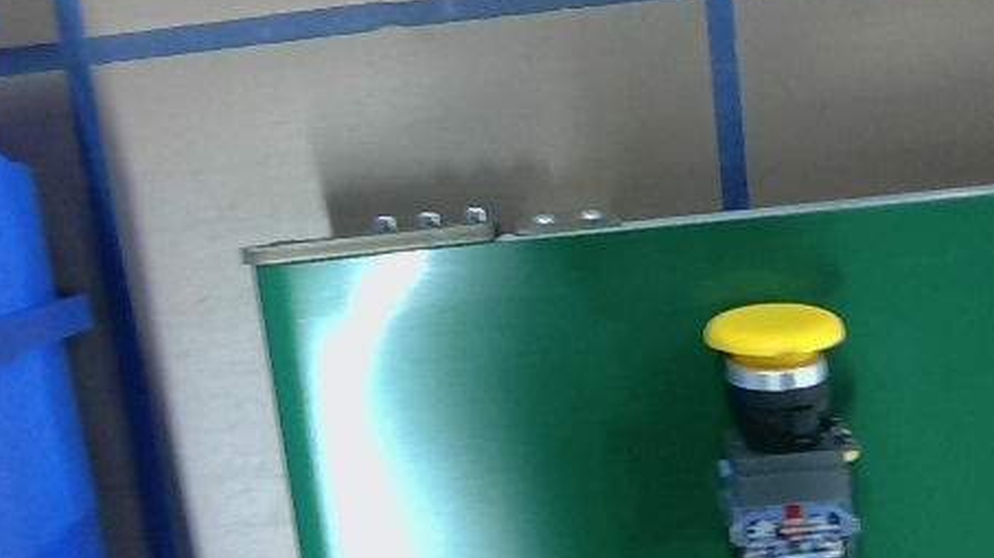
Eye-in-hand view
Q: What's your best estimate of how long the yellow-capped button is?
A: 4.1 cm
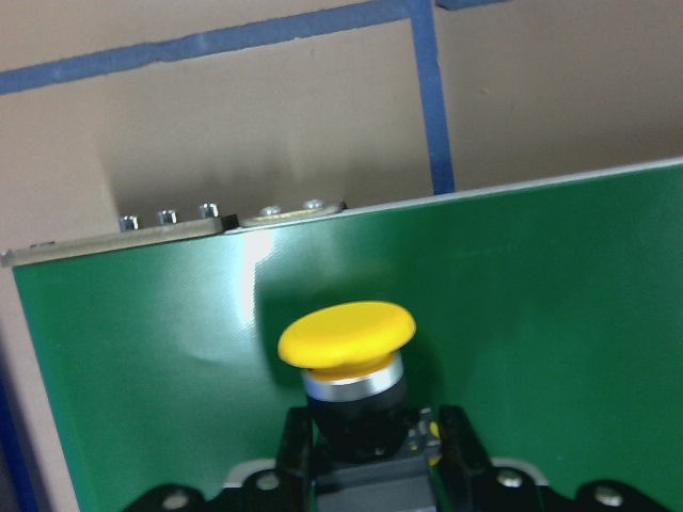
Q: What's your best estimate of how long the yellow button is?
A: 4.1 cm
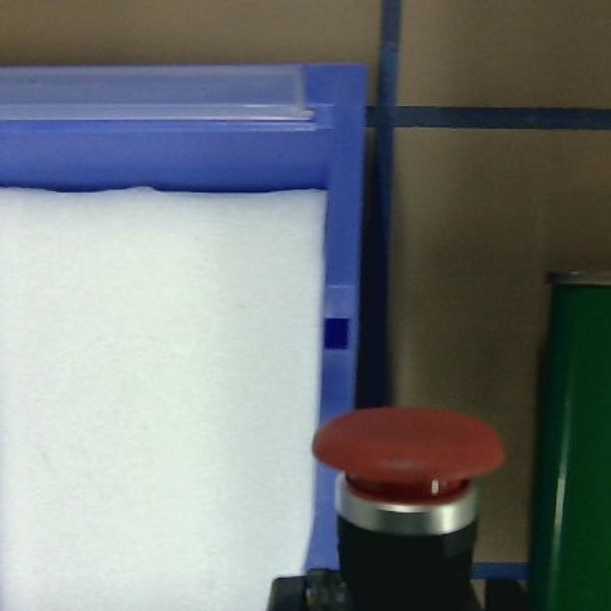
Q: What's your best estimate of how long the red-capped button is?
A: 3.6 cm
